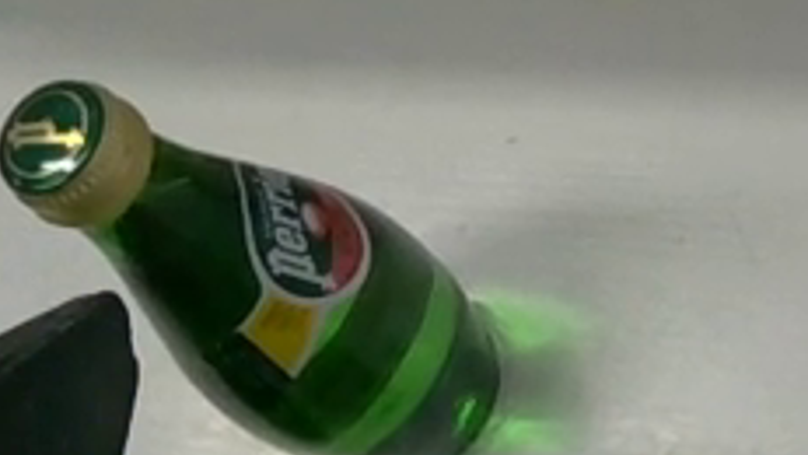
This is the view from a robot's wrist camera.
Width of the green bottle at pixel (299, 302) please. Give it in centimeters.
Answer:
5.2 centimeters
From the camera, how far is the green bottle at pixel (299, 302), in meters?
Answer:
0.320 meters
